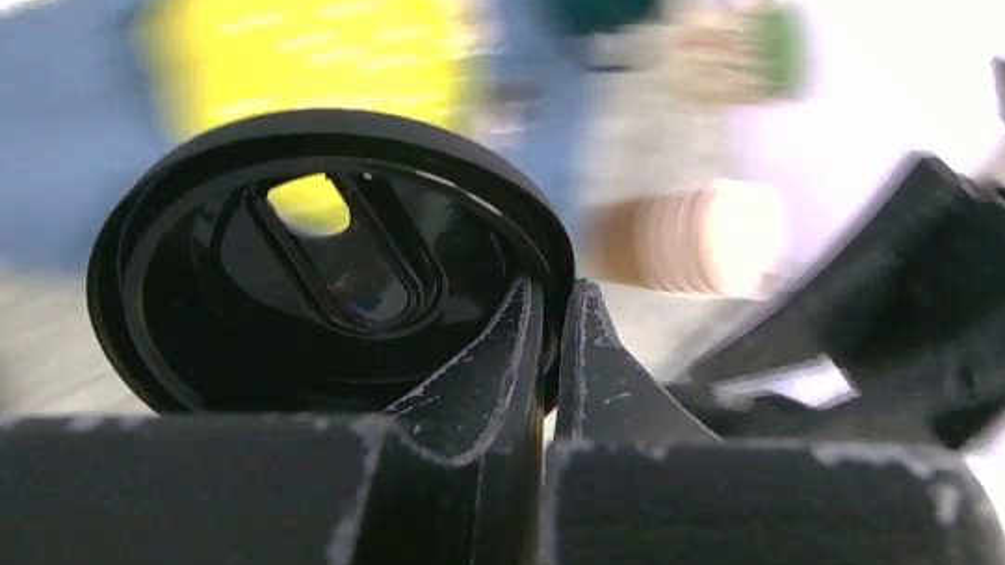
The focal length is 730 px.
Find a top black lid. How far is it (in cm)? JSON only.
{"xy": [225, 309], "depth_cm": 14.7}
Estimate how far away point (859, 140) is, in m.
0.810
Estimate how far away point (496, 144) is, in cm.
53.7
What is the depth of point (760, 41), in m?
0.682
